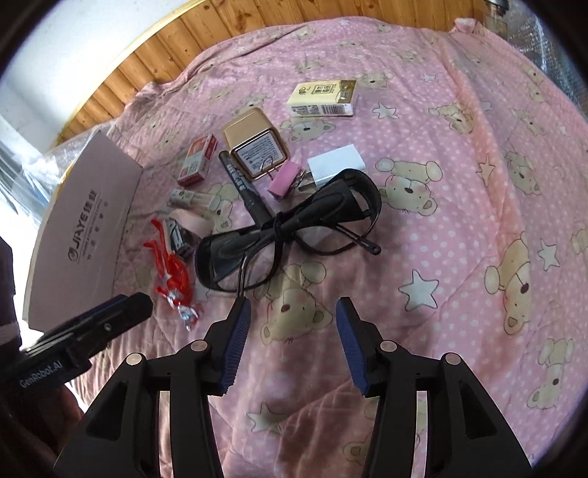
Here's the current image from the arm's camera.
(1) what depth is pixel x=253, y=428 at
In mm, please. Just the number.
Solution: 121
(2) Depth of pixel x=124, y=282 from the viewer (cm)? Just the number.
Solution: 23.5
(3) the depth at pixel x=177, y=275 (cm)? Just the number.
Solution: 17.7
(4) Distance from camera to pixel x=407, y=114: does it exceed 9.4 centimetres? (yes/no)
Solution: yes
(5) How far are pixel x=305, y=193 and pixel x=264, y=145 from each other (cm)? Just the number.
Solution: 6.0
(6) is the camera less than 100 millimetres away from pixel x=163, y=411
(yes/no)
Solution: no
